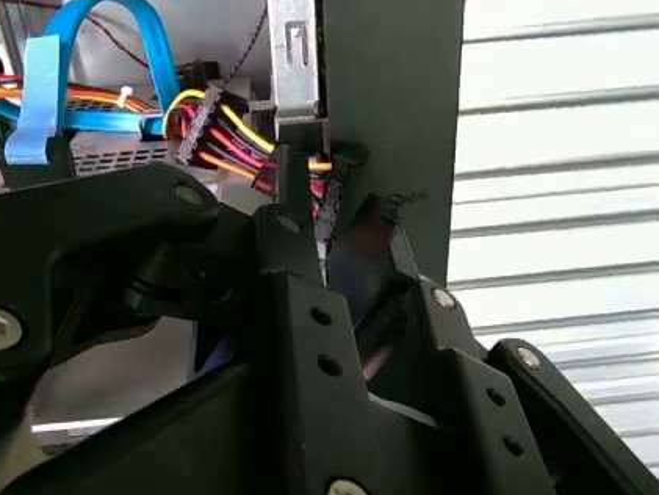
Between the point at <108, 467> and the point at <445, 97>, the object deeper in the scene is the point at <445, 97>.
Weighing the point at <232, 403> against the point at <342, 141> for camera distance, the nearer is the point at <232, 403>.
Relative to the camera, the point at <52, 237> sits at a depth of 82 millimeters.
